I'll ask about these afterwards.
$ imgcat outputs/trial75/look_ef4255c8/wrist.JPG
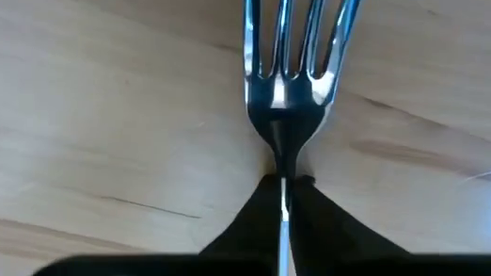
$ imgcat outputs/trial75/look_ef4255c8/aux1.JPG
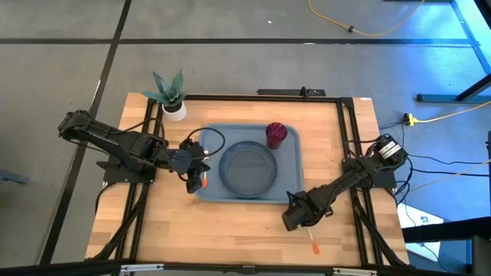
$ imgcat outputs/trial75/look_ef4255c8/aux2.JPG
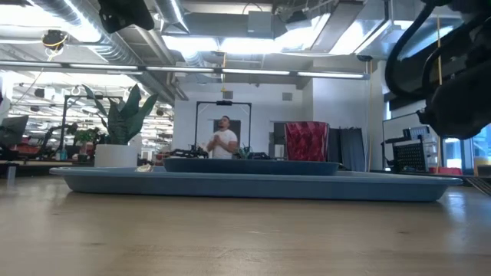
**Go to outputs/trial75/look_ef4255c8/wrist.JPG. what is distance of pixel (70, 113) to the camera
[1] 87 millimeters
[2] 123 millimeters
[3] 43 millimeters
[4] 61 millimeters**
1

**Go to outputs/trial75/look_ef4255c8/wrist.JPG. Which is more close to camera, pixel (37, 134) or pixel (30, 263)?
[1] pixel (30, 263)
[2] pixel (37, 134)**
2

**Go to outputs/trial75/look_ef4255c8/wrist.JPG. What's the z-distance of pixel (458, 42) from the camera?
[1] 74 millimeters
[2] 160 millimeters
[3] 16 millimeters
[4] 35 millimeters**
1

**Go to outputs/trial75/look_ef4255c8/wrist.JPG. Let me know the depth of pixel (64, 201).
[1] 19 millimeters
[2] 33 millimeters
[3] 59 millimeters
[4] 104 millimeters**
4

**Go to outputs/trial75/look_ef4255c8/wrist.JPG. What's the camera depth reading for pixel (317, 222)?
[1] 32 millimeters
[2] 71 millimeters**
2

